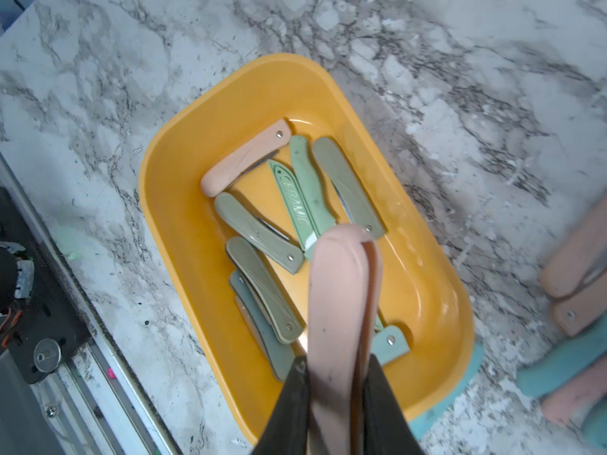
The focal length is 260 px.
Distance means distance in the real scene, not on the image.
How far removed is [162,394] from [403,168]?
0.970ft

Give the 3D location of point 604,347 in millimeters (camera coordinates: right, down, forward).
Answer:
(222, 83, 166)

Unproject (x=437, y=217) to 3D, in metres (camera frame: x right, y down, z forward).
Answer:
(0.115, -0.008, 0.209)

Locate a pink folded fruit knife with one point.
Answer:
(337, 283)

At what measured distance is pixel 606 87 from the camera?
0.614 ft

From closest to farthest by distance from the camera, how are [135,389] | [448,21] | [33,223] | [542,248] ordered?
1. [542,248]
2. [448,21]
3. [135,389]
4. [33,223]

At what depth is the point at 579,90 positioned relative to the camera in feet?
0.629

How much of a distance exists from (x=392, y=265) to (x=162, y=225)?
182mm

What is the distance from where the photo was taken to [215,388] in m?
0.242

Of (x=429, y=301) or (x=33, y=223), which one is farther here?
(x=33, y=223)

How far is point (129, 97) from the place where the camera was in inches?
11.34

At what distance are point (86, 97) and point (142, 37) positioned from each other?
85 millimetres

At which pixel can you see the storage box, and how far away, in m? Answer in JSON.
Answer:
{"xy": [168, 189], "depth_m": 0.221}

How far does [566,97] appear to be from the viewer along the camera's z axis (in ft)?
0.635

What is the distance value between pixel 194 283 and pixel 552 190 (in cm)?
29.5

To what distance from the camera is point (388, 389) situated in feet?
0.244

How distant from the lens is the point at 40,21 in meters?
0.324

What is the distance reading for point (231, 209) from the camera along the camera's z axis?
240 mm

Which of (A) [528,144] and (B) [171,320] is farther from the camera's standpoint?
(B) [171,320]
